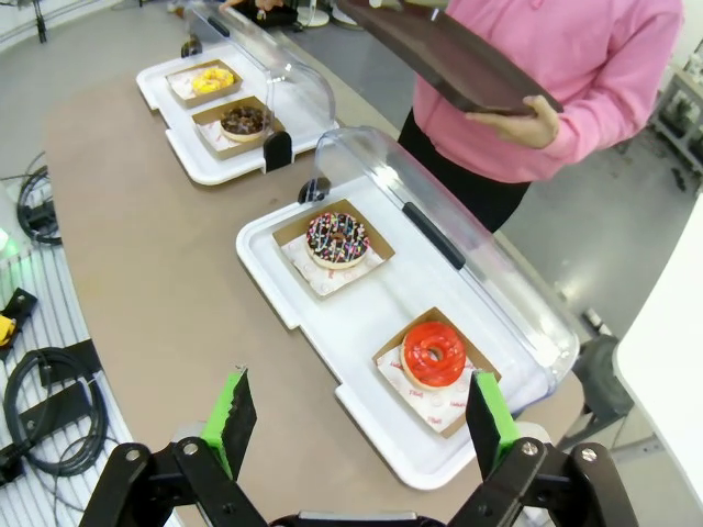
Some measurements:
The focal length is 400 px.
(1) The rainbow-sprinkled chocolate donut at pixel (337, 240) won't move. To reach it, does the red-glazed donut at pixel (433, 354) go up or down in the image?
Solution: up
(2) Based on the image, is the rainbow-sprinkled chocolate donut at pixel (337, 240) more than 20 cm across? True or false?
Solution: False
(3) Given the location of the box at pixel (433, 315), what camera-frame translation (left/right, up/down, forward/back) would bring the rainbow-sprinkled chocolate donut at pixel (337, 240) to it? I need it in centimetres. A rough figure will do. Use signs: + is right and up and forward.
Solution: 14, -11, -3
